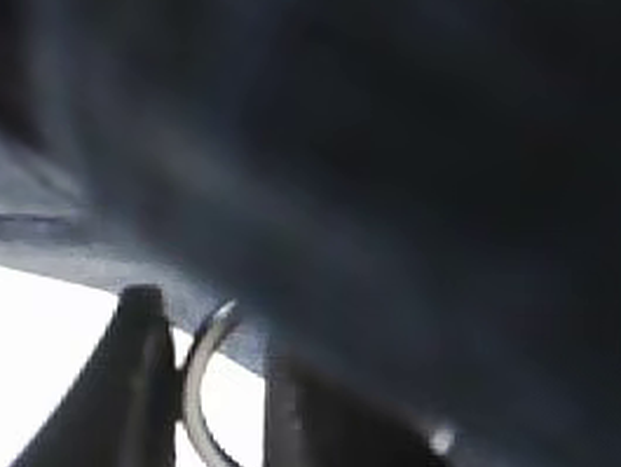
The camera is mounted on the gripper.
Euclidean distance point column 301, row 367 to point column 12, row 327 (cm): 11.6
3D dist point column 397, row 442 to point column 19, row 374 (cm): 12.8
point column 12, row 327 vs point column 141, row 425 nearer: point column 141, row 425
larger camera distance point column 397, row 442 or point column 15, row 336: point column 15, row 336
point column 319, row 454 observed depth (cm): 8.8
